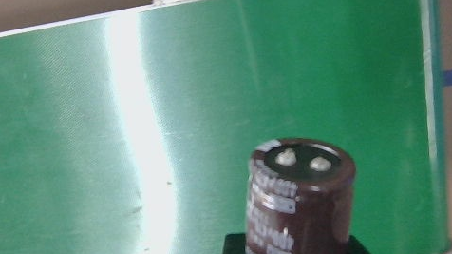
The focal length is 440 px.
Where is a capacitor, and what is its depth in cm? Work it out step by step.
Position in the image: (300, 177)
Edge pixels: (246, 229), (348, 235)
Size in the image = √((348 − 246)² + (235 − 229)²) = 102 px
Actual size ≈ 3.0 cm
Depth = focal length × actual size / size in the image = 440 × 3.0 / 102 = 12.9 cm
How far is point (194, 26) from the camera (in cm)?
20.3
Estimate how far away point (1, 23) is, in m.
0.29
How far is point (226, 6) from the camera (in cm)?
19.8
